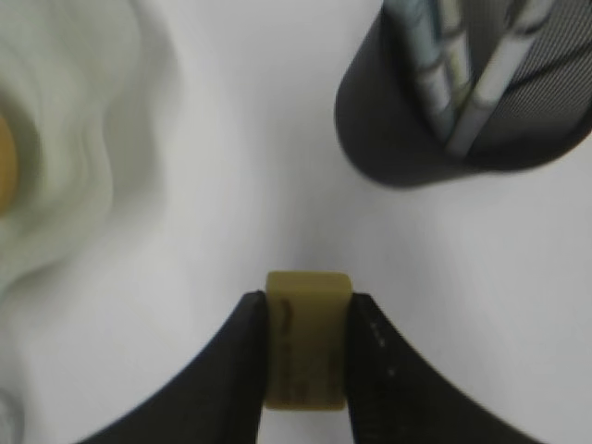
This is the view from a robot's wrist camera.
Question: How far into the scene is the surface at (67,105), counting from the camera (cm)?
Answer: 24.5 cm

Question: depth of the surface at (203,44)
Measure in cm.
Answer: 25.6 cm

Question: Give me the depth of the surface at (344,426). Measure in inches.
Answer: 10.0 in

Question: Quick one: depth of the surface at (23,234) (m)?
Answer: 0.246 m

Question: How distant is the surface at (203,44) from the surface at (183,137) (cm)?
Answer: 5.3 cm

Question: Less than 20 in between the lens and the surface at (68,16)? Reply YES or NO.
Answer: YES

